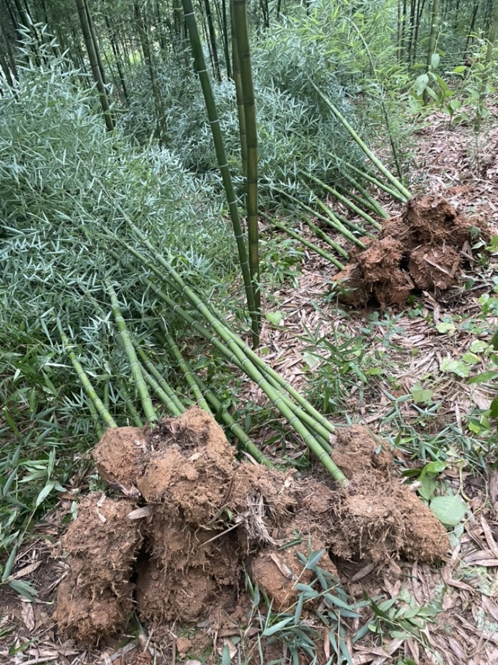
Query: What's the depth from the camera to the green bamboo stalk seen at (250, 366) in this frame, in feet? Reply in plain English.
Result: About 7.9 feet.
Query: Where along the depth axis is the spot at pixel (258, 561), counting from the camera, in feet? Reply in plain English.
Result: It's roughly 6.4 feet from the lens.
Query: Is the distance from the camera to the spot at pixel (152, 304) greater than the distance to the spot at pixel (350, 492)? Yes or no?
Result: yes
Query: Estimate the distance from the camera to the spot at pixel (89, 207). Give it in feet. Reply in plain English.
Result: The depth is 10.3 feet.
